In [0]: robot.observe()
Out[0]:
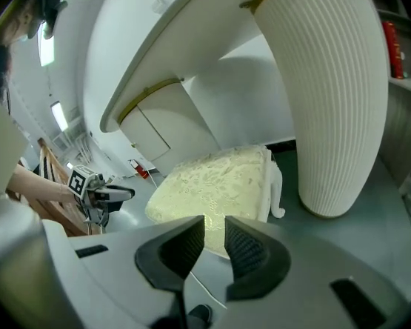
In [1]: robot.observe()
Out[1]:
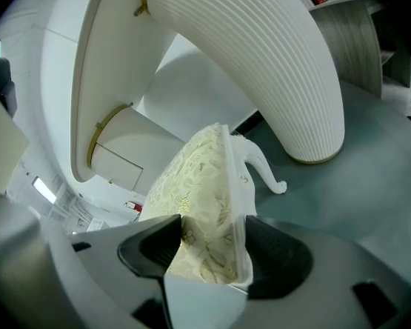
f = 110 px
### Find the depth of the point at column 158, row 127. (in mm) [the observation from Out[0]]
429

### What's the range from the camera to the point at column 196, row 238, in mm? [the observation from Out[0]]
95

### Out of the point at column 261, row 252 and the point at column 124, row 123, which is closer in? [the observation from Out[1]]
point at column 261, row 252

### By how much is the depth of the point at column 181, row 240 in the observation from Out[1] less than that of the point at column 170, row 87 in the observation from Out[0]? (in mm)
283

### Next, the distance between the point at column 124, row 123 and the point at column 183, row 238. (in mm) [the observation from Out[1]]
465

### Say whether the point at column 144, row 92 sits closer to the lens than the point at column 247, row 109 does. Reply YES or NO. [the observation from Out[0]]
YES

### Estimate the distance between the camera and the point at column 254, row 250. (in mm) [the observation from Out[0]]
65

